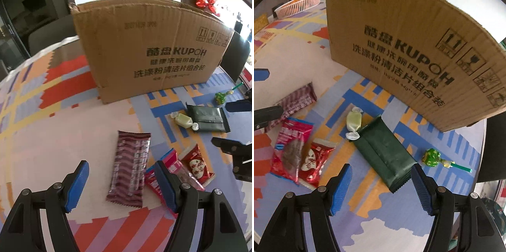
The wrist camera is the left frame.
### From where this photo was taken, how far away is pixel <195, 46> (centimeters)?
11.7

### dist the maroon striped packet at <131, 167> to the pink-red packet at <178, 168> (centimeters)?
5.9

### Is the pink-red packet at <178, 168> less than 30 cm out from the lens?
yes

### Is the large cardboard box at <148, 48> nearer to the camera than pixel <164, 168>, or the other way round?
pixel <164, 168>

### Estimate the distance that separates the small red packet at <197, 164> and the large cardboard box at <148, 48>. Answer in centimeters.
15.4

